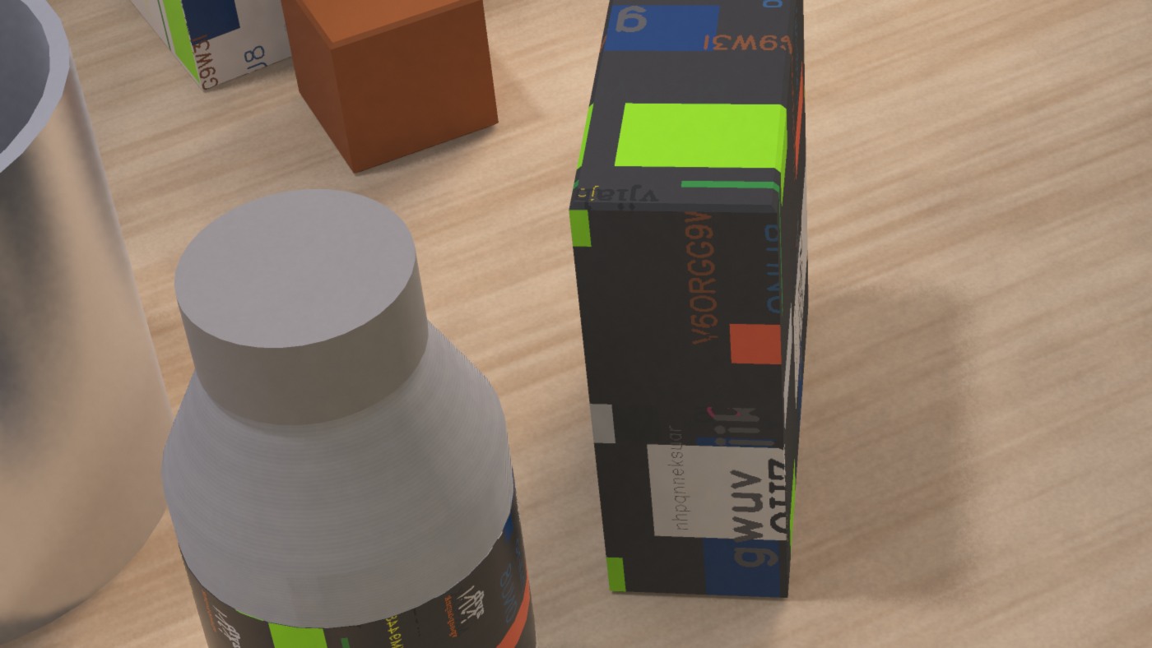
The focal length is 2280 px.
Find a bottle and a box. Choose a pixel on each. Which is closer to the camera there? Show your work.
Bottle: at (336, 443), depth ≈ 28.1 cm
Box: at (695, 290), depth ≈ 32.6 cm
Depths: 28.1 < 32.6
Closer: bottle
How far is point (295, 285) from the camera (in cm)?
27.9
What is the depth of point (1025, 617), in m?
0.363
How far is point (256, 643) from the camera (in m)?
0.299
